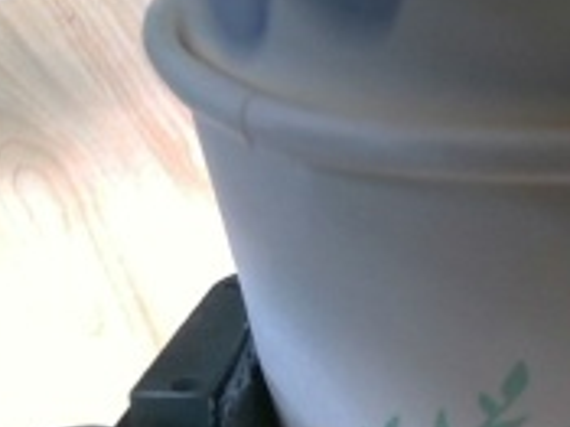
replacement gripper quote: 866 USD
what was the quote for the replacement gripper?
866 USD

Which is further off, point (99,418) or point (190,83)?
point (99,418)

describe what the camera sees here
A close-up of a white paper cup with a rolled rim and a green leafy print, with a dark object behind it on a light wood-grain surface.

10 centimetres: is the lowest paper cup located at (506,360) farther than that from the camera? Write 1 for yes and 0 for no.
0

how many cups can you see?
There is one cup.

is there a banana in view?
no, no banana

